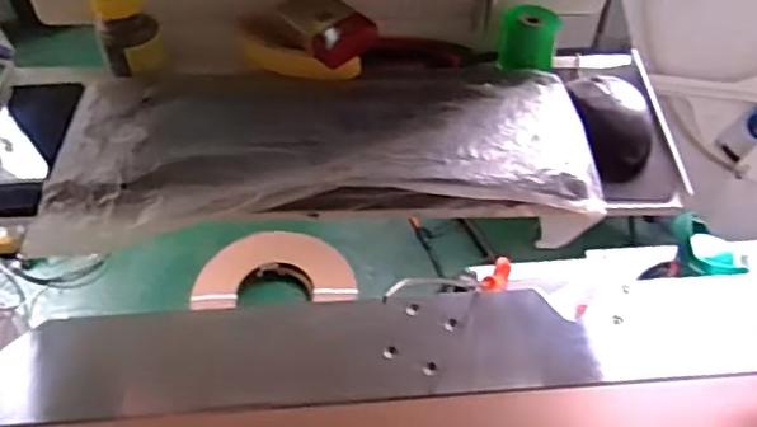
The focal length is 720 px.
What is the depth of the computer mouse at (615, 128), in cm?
65.2
